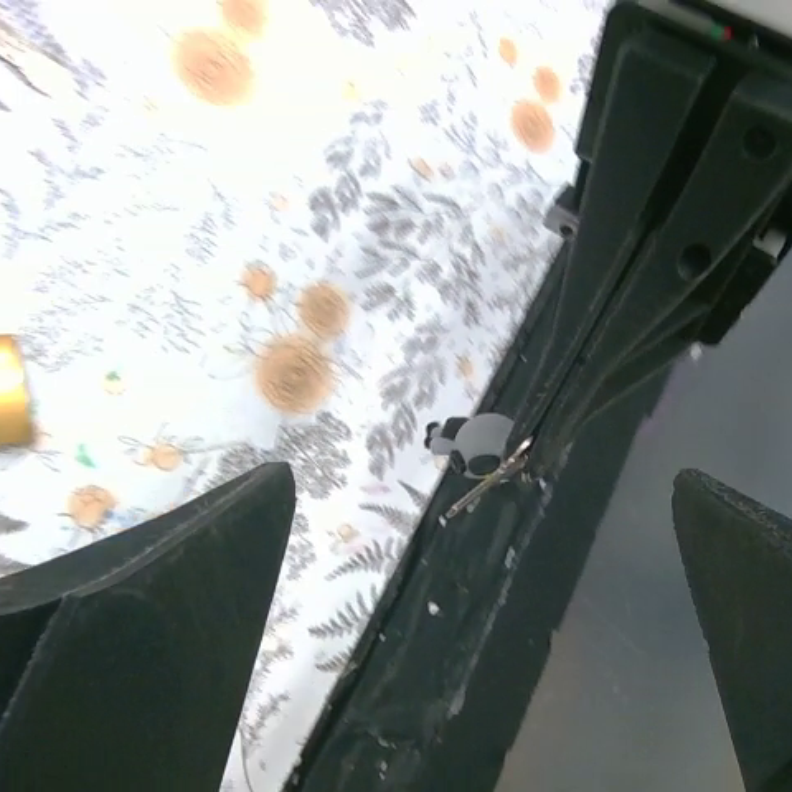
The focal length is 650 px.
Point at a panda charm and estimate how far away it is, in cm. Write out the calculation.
Location: (472, 444)
Edge pixels: (468, 418), (468, 477)
Span in the image = 477 - 418 = 59 px
Real span ~ 2.3 cm
Distance from the camera = focal length * real span / span in the image = 650 * 2.3 / 59 = 25.3 cm
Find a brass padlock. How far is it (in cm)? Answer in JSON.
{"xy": [2, 421], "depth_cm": 26.9}
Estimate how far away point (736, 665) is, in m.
0.111
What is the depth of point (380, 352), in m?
0.387
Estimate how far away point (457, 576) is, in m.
0.403
